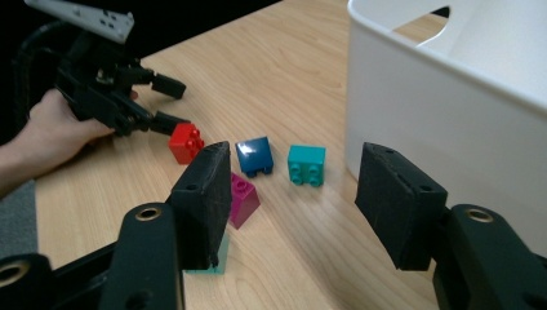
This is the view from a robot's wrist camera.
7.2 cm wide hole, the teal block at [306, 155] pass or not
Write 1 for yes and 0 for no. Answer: 1
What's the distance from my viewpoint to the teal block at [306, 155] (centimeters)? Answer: Around 24.6 cm
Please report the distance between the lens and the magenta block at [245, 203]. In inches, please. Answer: Around 9.2 in
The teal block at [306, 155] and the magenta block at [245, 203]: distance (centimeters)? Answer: Around 6.6 cm
